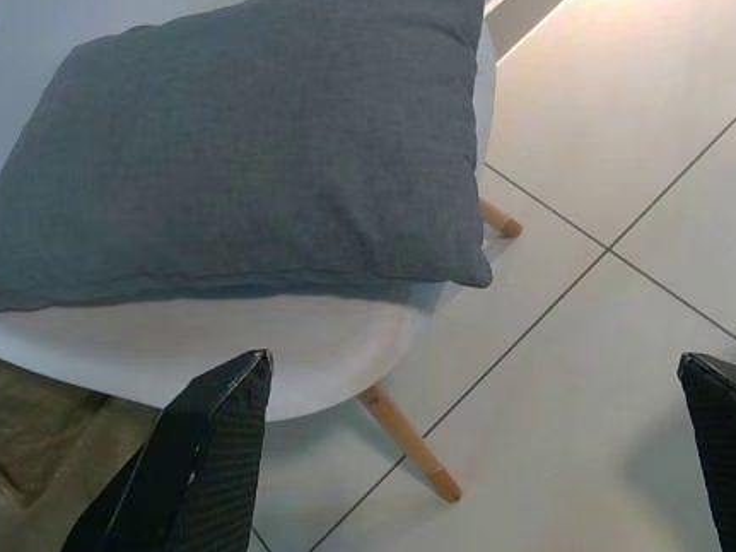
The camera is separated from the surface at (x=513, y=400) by 32.9in.
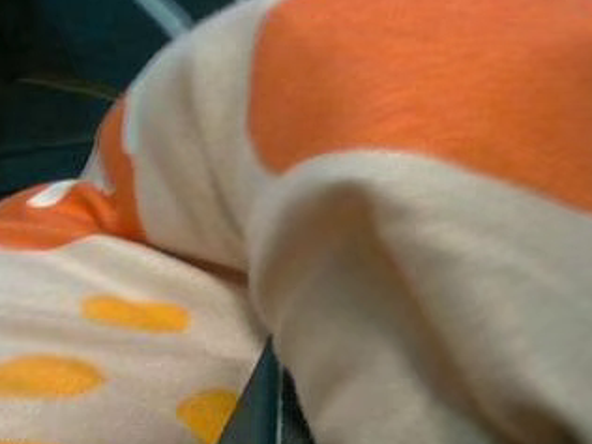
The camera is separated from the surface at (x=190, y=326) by 4.6in.
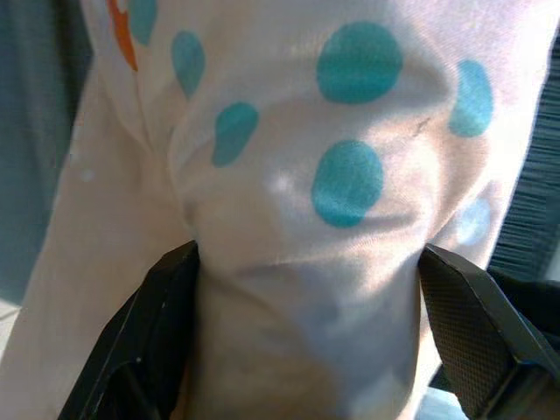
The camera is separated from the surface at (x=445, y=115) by 3.0in.
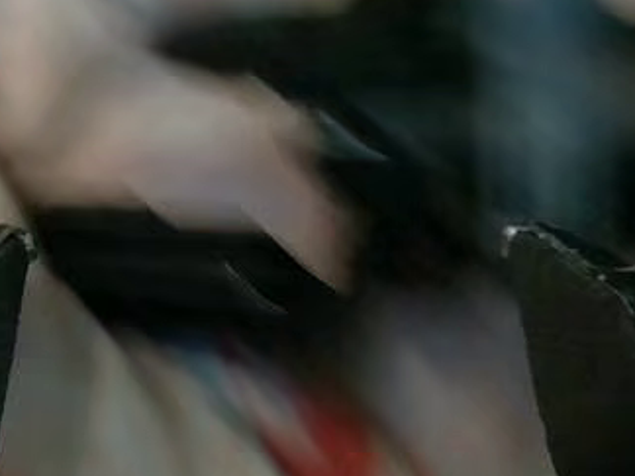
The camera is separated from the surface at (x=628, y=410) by 3.4in.
